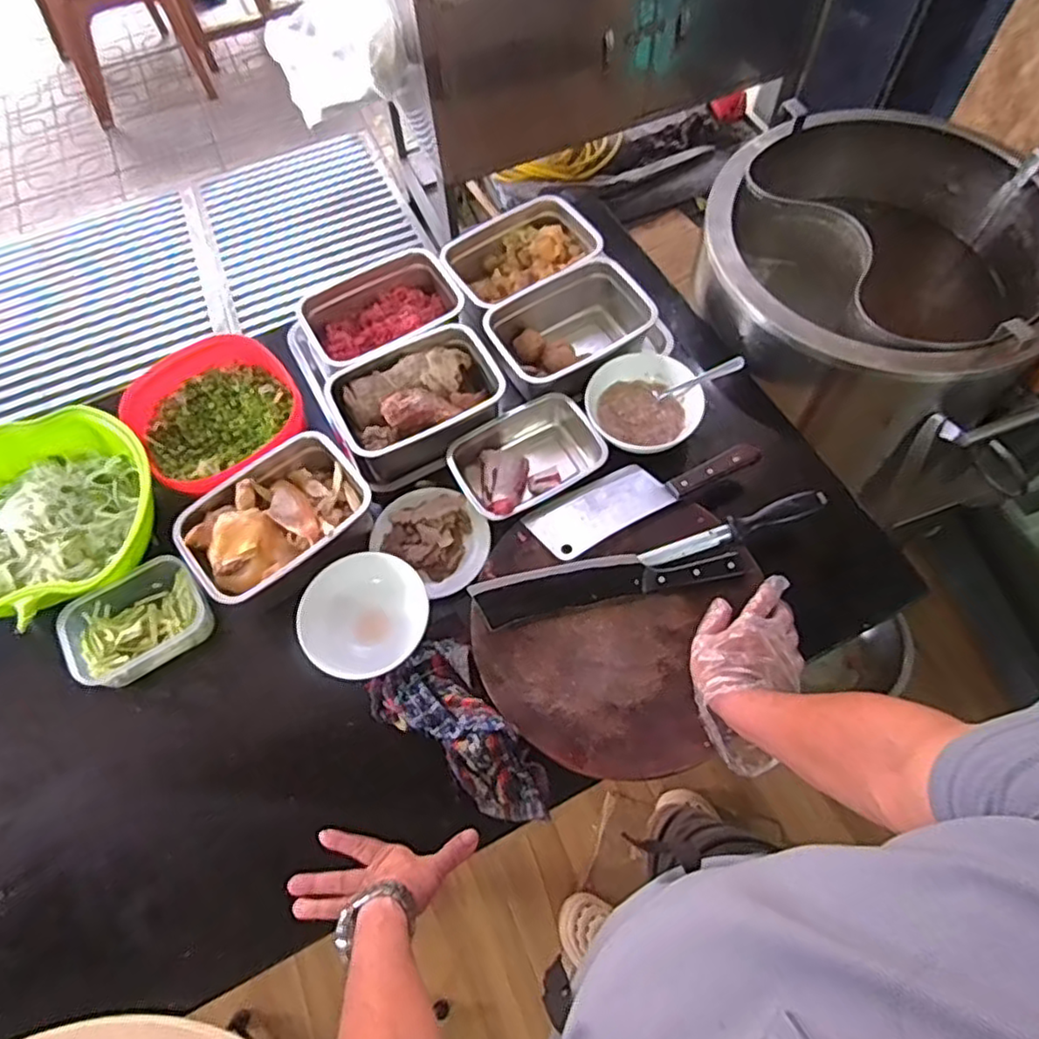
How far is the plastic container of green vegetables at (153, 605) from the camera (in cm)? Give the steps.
Edges: (65, 663), (202, 591)
Physical size parallel to the image plane ≈ 18.5 cm
Size in pixels = √((202 − 65)² + (663 − 591)²) = 155 px
Focal length ≈ 660 px
Distance = focal length × physical size / size in pixels = 660 × 18.5 / 155 = 78.8 cm
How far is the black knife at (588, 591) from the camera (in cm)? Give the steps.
Edges: (478, 607), (739, 553)
Physical size parallel to the image plane ≈ 30.7 cm
Size in pixels = √((739 − 478)² + (607 − 553)²) = 267 px
Distance = focal length × physical size / size in pixels = 660 × 30.7 / 267 = 75.9 cm
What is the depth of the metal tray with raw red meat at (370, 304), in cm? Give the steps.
Edges: (308, 338), (447, 279)
Physical size parallel to the image plane ≈ 21.6 cm
Size in pixels = √((447 − 308)² + (338 − 279)²) = 151 px
Distance = focal length × physical size / size in pixels = 660 × 21.6 / 151 = 94.4 cm
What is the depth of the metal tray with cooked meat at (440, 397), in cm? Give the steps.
Edges: (344, 441), (497, 364)
Physical size parallel to the image plane ≈ 22.8 cm
Size in pixels = √((497 − 344)² + (441 − 364)²) = 171 px
Distance = focal length × physical size / size in pixels = 660 × 22.8 / 171 = 88.0 cm
